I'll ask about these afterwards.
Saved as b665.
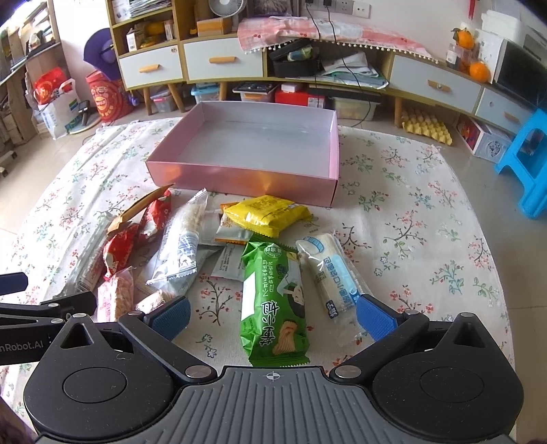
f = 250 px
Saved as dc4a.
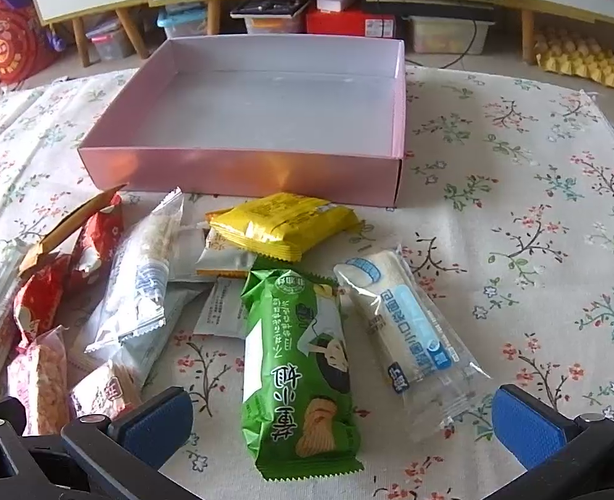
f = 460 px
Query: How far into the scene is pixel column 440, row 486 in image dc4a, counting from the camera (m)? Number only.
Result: 0.19
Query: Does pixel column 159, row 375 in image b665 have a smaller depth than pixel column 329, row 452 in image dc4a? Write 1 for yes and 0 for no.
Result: 1
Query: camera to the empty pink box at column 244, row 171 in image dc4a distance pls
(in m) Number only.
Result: 0.31
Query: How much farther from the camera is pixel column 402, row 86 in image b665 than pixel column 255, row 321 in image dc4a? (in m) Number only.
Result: 0.61
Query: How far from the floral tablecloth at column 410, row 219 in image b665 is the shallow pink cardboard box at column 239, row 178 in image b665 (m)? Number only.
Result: 0.22
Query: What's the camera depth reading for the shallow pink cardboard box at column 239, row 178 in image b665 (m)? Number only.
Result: 0.29
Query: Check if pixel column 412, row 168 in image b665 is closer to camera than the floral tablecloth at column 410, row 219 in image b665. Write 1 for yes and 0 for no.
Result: 0
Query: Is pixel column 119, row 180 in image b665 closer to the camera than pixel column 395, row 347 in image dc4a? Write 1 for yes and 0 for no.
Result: 0
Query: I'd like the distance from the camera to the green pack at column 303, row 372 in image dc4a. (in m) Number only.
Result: 0.19
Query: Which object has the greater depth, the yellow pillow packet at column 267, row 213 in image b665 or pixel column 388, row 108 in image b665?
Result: pixel column 388, row 108 in image b665
